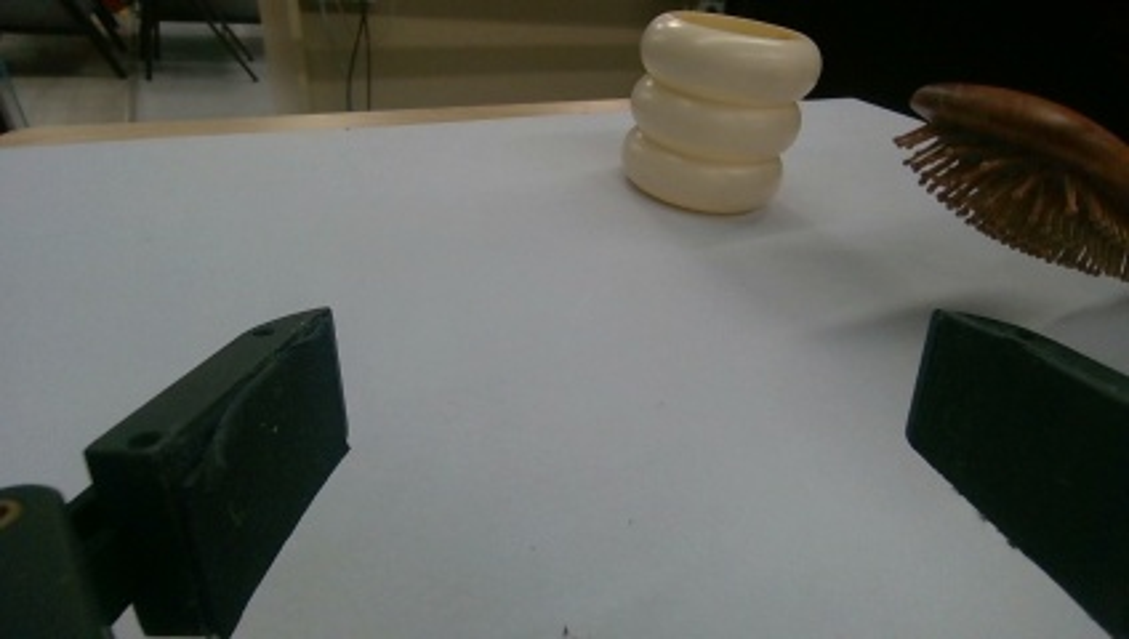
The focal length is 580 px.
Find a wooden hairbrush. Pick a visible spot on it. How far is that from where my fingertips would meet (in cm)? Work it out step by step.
Where the fingertips would meet: at (616, 330), depth ≈ 11.2 cm
Wooden hairbrush: at (1018, 161), depth ≈ 22.5 cm
Forward = object depth - fingertip depth = 22.5 - 11.2 = 11.3 cm
Right of the fingertips ≈ 16.8 cm
Down from the fingertips ≈ -6.4 cm
Straight-line distance = sqrt(forward^2 + right^2 + down^2) = sqrt(11.3^2 + 16.8^2 + (-6.4)^2) = 21.2 cm
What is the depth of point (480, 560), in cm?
15.1
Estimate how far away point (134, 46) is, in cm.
300.5
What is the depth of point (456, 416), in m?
0.193
